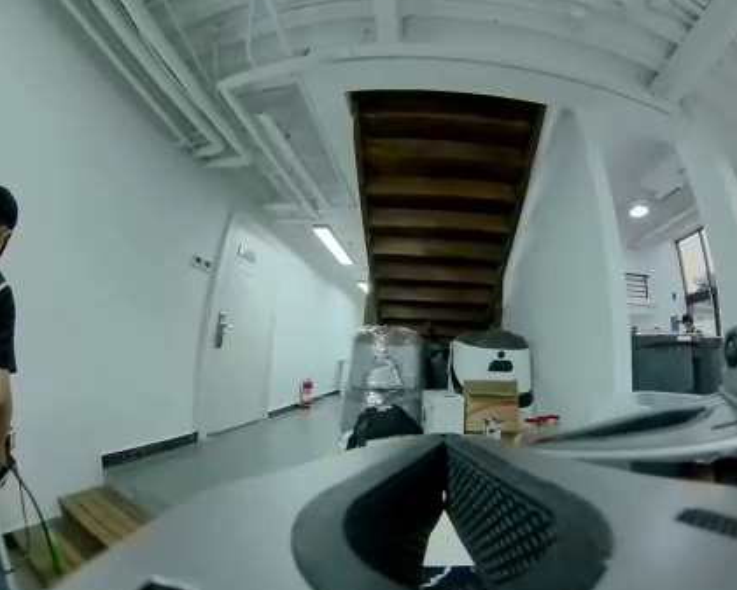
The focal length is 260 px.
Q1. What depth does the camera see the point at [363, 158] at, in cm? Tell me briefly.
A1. Relative to the camera, the point at [363, 158] sits at a depth of 181 centimetres.

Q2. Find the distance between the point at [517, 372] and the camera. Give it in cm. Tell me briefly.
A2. Looking through the camera, the point at [517, 372] is about 144 centimetres away.

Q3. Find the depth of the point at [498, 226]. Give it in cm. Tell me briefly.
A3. The point at [498, 226] lies at roughly 191 centimetres from the camera.

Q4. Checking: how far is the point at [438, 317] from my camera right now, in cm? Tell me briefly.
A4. The point at [438, 317] sits 270 centimetres from the camera.

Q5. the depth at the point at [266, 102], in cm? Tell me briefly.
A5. The point at [266, 102] is at a depth of 176 centimetres.

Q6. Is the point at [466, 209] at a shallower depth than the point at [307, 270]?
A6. yes

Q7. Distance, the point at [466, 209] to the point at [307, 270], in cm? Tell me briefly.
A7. The point at [466, 209] and the point at [307, 270] sit about 276 centimetres from each other.

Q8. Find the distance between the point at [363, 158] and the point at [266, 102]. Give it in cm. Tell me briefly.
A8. Going straight from the point at [363, 158] to the point at [266, 102] covers 87 centimetres.

